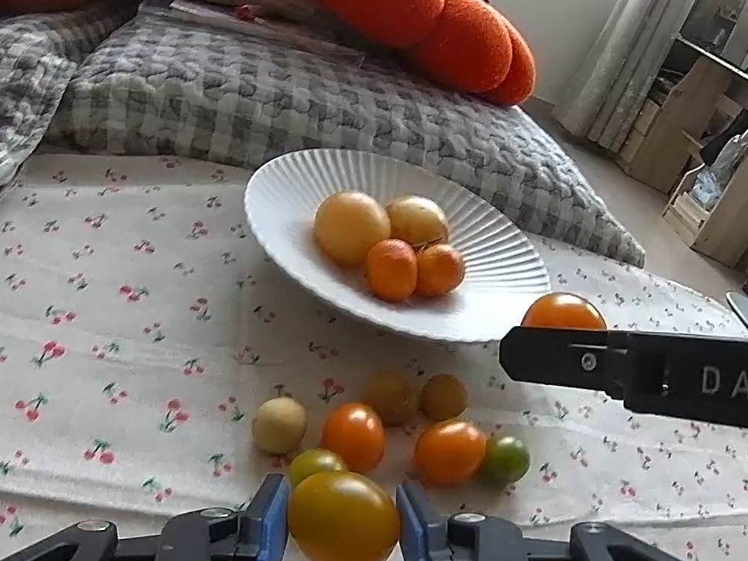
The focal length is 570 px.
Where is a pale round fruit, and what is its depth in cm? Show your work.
Pixel: (348, 224)
Opposite edges: (324, 251), (375, 200)
Apparent span = √((375 - 324)² + (251 - 200)²) = 72 px
True span ≈ 4.8 cm
Depth = focal length × true span / apparent span = 570 × 4.8 / 72 = 38.0 cm
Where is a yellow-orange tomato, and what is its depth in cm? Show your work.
Pixel: (352, 432)
Opposite edges: (329, 414), (383, 455)
Apparent span = √((383 - 329)² + (455 - 414)²) = 68 px
True span ≈ 3.1 cm
Depth = focal length × true span / apparent span = 570 × 3.1 / 68 = 26.0 cm
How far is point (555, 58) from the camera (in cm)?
210.2
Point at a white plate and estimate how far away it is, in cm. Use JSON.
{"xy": [507, 275], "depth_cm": 38.3}
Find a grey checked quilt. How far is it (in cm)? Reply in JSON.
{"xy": [167, 84], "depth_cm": 39.6}
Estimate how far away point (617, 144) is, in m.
2.14
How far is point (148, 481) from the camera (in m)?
0.23
